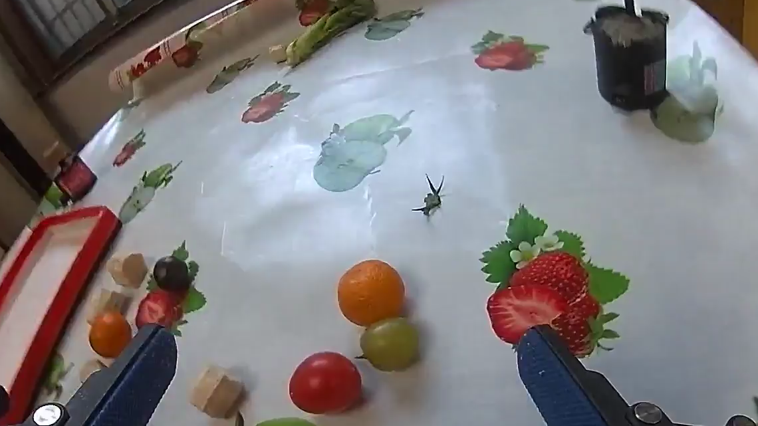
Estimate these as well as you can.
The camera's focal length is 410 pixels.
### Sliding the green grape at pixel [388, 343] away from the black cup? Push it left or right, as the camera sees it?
Left

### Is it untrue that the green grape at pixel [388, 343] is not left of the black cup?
Yes

